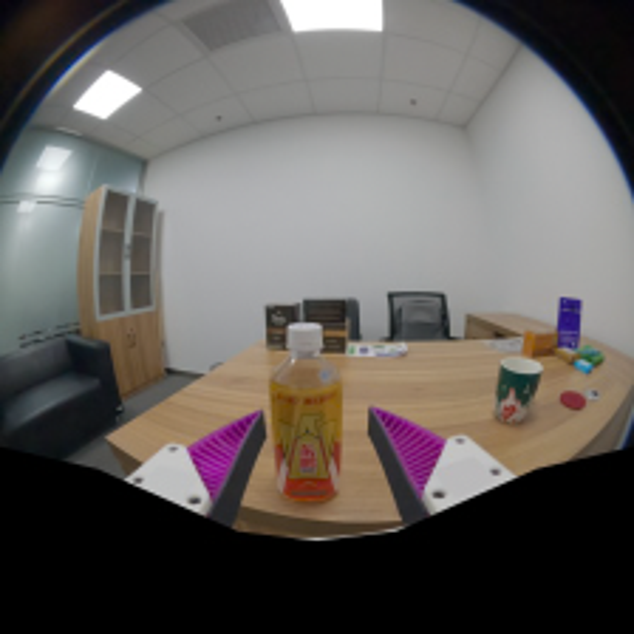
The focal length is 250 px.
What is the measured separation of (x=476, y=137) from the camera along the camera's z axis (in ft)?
4.654

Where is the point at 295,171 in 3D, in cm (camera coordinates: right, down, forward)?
(-19.2, -121.2, 181.9)

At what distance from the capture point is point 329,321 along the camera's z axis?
744mm

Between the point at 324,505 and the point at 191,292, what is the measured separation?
7.360ft

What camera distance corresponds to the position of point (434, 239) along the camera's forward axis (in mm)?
1776

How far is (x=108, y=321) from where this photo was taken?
142.1cm

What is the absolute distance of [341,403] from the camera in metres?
0.197

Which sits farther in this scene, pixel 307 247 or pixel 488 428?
pixel 307 247

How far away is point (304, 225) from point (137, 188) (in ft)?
6.722

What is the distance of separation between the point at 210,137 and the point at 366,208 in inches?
69.82

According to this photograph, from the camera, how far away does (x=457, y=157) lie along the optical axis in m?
1.643

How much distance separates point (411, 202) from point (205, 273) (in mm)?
1864

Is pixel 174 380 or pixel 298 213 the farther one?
pixel 174 380

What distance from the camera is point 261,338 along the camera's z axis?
2028mm

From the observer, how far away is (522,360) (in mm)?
310

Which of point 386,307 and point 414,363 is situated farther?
point 386,307

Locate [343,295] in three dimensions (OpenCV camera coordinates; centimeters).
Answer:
(19.6, -15.4, 191.2)

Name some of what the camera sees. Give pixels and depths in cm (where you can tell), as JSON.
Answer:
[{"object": "wooden table", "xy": [425, 383], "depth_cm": 49.6}, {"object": "dark sofa", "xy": [49, 392]}, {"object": "cup", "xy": [519, 389], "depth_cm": 26.4}, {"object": "wooden cabinet", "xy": [123, 284], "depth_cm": 159.3}]
